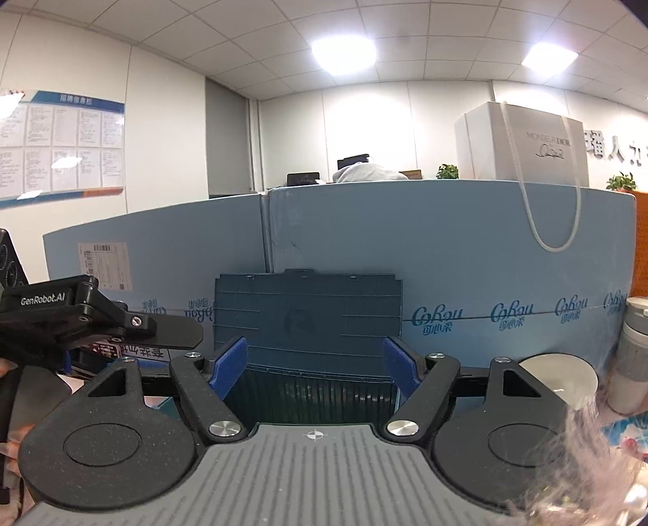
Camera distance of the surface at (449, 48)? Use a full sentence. The distance from the camera to the surface at (449, 48) is 2.23 metres.
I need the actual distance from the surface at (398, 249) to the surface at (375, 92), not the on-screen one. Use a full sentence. From the surface at (398, 249) to the surface at (375, 92) it is 3.90 metres.
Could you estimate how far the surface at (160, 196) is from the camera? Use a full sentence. Measured from the camera, the surface at (160, 196) is 2.40 metres away.
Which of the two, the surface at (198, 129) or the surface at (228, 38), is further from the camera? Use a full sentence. In terms of distance to the camera, between the surface at (198, 129) and the surface at (228, 38) the larger belongs to the surface at (198, 129).
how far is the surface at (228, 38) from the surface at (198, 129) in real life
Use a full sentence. A straight line from the surface at (198, 129) to the surface at (228, 38) would be 1.06 metres long.
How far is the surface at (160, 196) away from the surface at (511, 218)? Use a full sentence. From the surface at (160, 196) to the surface at (511, 218) it is 2.71 metres.
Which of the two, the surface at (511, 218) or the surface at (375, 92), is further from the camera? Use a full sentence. Of the surface at (511, 218) and the surface at (375, 92), the one farther from the camera is the surface at (375, 92).
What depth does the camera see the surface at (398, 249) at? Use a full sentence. In this image, the depth of the surface at (398, 249) is roughly 0.27 metres.
